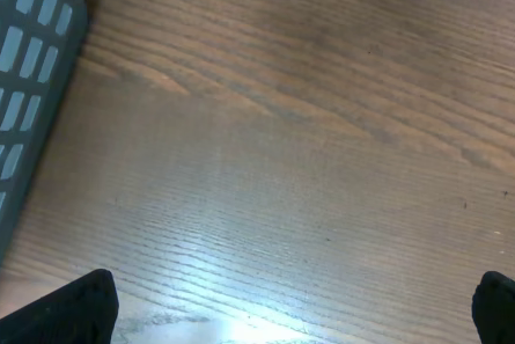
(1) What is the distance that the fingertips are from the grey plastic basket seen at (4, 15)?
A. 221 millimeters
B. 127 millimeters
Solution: A
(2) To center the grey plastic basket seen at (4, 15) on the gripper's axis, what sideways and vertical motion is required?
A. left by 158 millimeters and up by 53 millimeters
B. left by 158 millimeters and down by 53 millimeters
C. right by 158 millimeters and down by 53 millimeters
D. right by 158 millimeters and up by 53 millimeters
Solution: A
